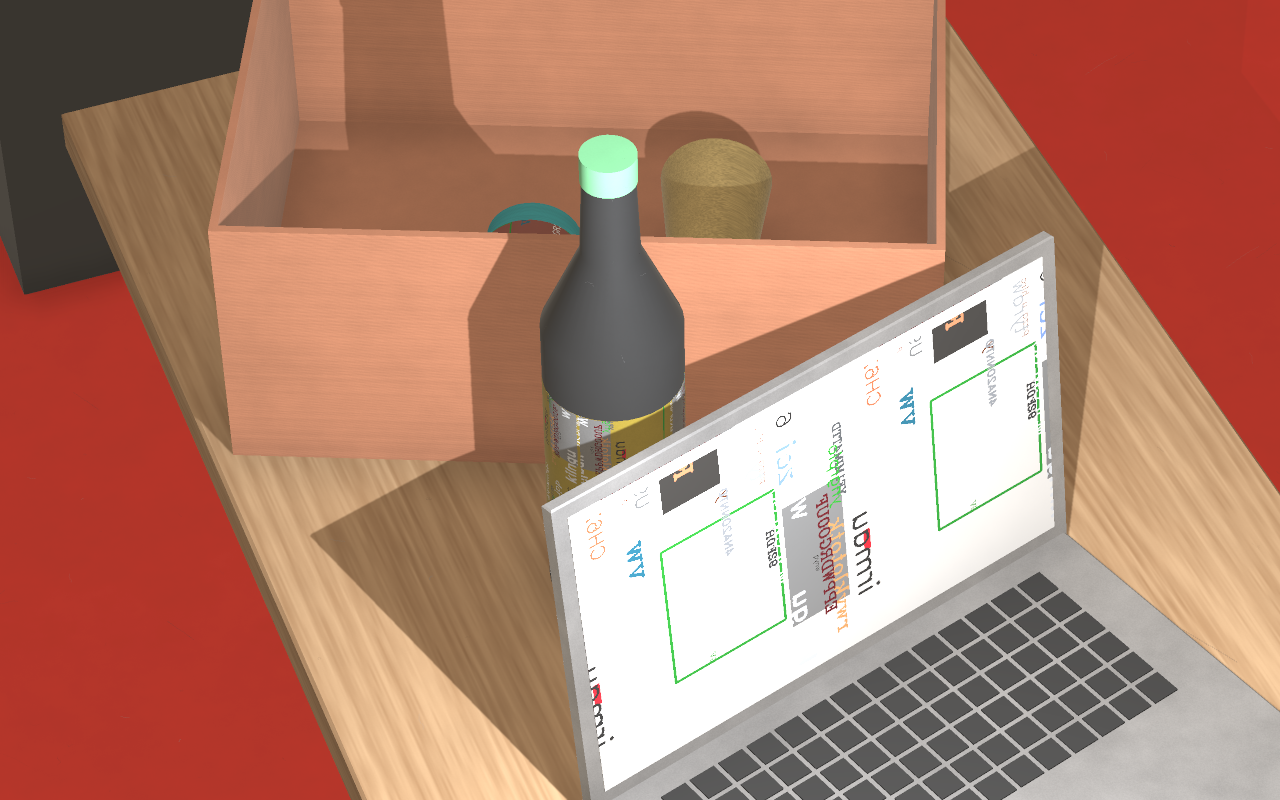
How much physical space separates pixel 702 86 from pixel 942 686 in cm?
49.3

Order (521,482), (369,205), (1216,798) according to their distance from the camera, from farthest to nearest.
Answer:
1. (369,205)
2. (521,482)
3. (1216,798)

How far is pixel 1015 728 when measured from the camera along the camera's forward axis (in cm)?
220.0

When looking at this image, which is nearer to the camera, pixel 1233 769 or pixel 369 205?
pixel 1233 769

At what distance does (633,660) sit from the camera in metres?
2.129

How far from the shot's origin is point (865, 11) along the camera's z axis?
250.4 cm

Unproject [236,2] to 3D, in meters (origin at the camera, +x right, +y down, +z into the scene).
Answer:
(-0.357, -0.351, 3.675)

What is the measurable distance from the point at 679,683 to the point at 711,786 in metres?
0.059

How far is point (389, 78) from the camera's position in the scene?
2560mm

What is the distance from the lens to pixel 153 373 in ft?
12.250

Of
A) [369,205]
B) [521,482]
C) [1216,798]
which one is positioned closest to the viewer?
[1216,798]

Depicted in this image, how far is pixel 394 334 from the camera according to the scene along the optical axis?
2305mm

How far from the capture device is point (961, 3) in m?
4.106

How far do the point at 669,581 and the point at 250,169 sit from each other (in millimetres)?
419

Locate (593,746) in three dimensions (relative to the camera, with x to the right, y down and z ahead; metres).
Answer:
(-0.024, 0.178, 2.140)

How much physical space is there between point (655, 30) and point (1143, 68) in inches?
62.29

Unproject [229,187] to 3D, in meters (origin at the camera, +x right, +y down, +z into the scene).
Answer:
(-0.227, -0.118, 2.302)

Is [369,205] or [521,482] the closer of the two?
[521,482]

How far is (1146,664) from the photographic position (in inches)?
87.86

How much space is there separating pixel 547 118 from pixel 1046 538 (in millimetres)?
468

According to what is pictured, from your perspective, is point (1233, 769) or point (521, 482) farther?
point (521, 482)

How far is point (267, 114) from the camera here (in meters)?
2.444

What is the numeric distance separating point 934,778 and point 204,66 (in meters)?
1.701
